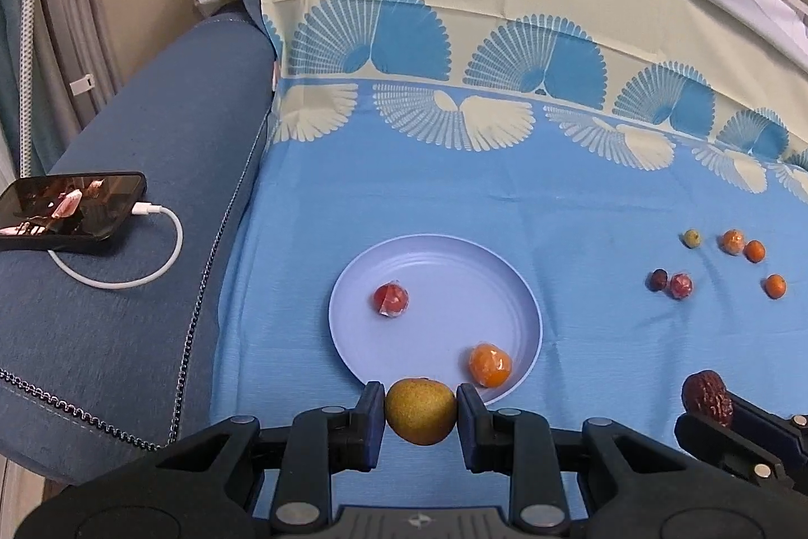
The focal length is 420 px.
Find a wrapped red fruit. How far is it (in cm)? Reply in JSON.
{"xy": [391, 300], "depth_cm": 38.7}
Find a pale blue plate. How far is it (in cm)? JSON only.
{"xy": [435, 265], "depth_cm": 43.9}
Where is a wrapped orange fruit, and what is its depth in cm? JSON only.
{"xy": [489, 363], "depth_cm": 35.2}
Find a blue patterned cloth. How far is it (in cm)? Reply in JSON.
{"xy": [547, 230], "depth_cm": 50.6}
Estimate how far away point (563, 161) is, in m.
0.601
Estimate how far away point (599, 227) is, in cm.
52.2
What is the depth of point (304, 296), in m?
0.408
